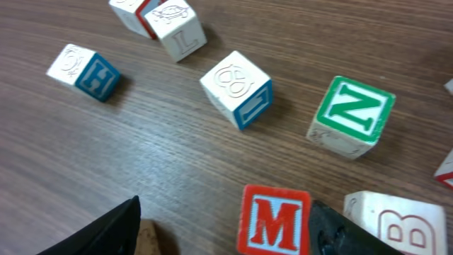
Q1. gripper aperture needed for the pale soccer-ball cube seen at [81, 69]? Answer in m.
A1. approximately 0.028m

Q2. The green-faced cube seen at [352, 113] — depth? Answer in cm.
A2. approximately 11.2cm

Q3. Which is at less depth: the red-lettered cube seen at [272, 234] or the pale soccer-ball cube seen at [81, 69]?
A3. the red-lettered cube

